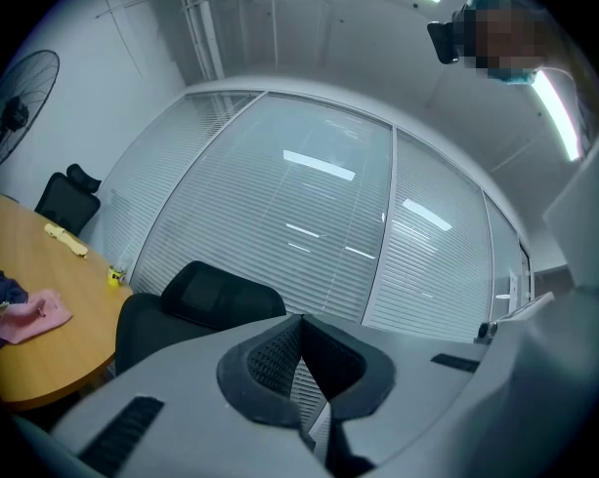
What's the camera depth reading for the point at (406,312)? In cm, please. Answer in JSON.

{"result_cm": 52.7}

depth from camera for the point at (379,237)
In cm, please. Answer in JSON.

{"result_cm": 63.5}

In terms of distance to the camera, which is greater: the point at (420,275) or the point at (255,297)? Answer in JSON.

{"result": "point at (420,275)"}

The point at (213,186) is how far from the camera? In cm, please. Answer in JSON.

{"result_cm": 66.1}

